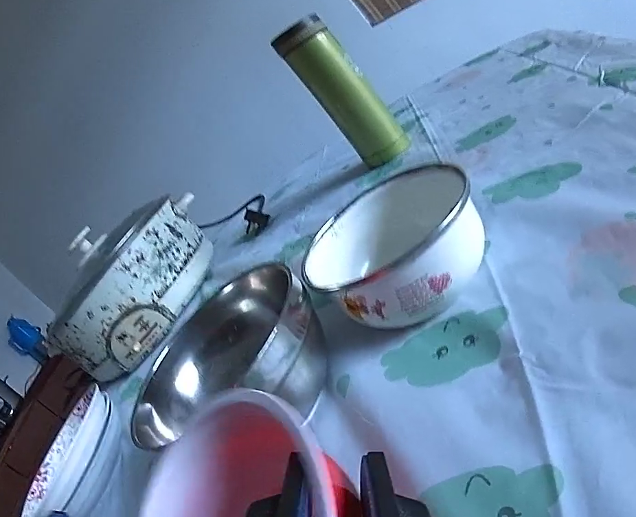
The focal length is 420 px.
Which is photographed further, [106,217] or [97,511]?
[106,217]

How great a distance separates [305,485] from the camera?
0.312ft

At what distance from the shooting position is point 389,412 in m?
0.18

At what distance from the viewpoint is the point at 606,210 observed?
189 millimetres

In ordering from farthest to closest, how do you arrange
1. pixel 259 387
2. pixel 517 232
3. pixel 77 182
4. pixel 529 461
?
pixel 77 182, pixel 517 232, pixel 259 387, pixel 529 461

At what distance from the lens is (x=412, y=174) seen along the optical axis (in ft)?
0.85

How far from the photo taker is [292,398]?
0.626 feet

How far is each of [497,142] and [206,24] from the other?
167.2 centimetres

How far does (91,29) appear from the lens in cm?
157.3

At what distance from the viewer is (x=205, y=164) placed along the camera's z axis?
6.287 ft

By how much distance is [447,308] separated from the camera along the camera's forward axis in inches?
8.39

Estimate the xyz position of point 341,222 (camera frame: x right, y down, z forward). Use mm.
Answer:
(15, -24, 275)

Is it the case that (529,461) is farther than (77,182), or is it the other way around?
(77,182)

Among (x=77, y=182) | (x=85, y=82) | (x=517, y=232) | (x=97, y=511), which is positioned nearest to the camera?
(x=517, y=232)

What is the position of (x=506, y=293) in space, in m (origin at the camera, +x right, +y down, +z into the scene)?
(0.093, 0.014, 0.194)

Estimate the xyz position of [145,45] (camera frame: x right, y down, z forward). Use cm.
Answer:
(-75.6, -99.9, 162.4)

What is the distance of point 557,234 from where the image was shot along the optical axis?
7.88 inches

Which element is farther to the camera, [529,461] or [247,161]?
[247,161]

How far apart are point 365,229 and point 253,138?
5.509ft

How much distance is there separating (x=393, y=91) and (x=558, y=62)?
1.36 metres

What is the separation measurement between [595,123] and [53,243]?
104.90 inches

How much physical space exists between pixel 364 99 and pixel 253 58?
1433mm

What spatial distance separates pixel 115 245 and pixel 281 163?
1.46 metres
